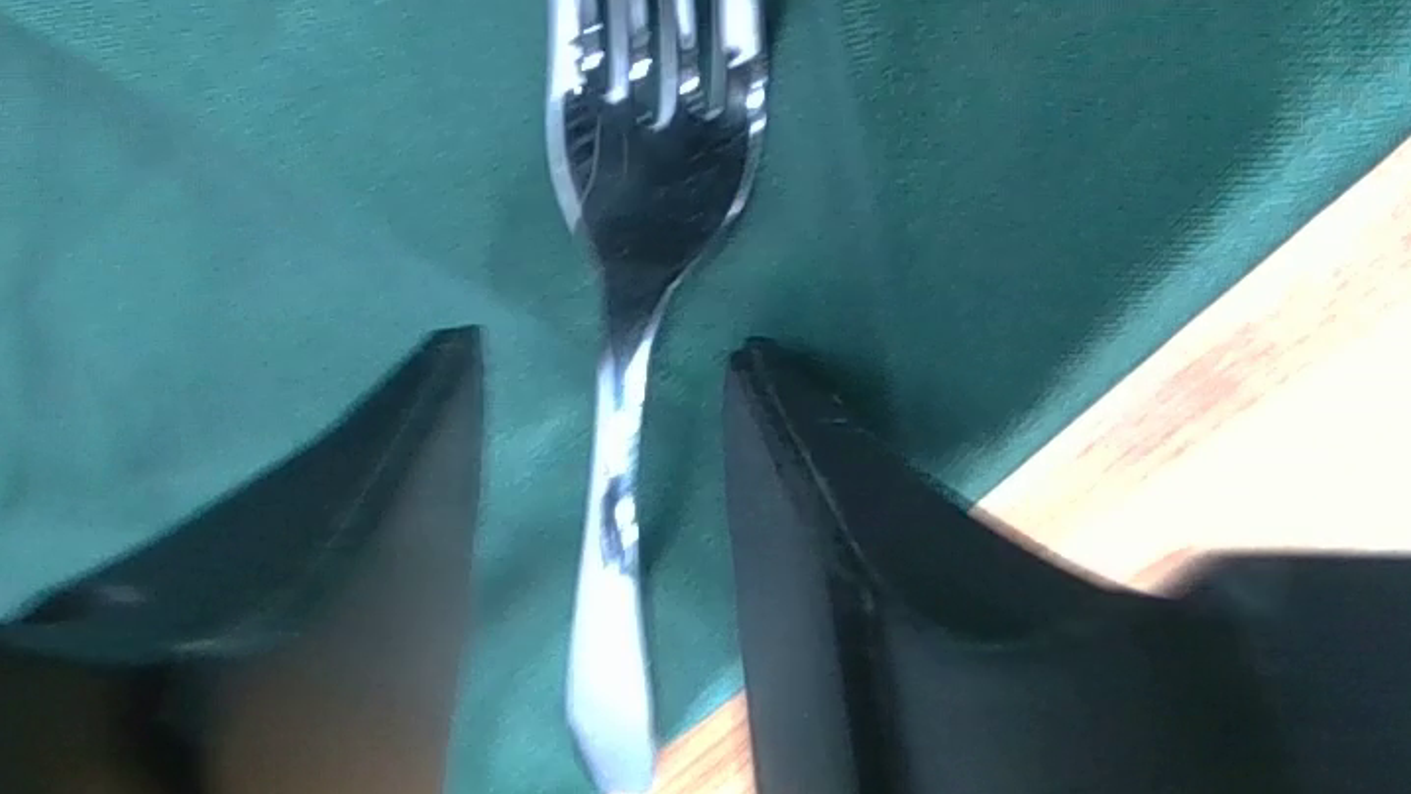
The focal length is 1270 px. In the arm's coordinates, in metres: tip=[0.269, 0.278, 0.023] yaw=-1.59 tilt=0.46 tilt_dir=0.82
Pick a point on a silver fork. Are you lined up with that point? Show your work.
Silver fork: pixel (661, 67)
Spot straight below the gripper: (613, 346)
Offset right in the image ~ 0.005 m
Offset up in the image ~ 0.037 m
Image right, in the arm's axes = (cos(yaw), sin(yaw)) = (cos(-1.59), sin(-1.59)) = (-0.019, -1.000)
Image up, in the arm's axes = (-sin(yaw), cos(yaw)) = (1.000, -0.019)
Move = offset right * image right + offset up * image up = 0.005 * (-0.019, -1.000) + 0.037 * (1.000, -0.019) = (0.037, -0.006) m
New position = tip + move = (0.269, 0.278) + (0.037, -0.006) = (0.306, 0.272) m
Length of the move = sqrt(0.037**2 + (-0.006)**2) = 0.037 m
Lined up (within 0.02 m)? 0.037 >= 0.02, so no
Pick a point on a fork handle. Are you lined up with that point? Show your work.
Fork handle: pixel (608, 627)
Spot straight below the gripper: (613, 346)
Offset right in the image ~ 0.000 m
Offset up in the image ~ -0.049 m
Image right, in the arm's axes = (cos(yaw), sin(yaw)) = (cos(-1.59), sin(-1.59)) = (-0.019, -1.000)
Image up, in the arm's axes = (-sin(yaw), cos(yaw)) = (1.000, -0.019)
Move = offset right * image right + offset up * image up = 0.000 * (-0.019, -1.000) + (-0.049) * (1.000, -0.019) = (-0.049, 0.001) m
New position = tip + move = (0.269, 0.278) + (-0.049, 0.001) = (0.220, 0.279) m
Length of the move = sqrt((-0.049)**2 + 0.001**2) = 0.049 m
Lined up (within 0.02 m)? 0.049 >= 0.02, so no
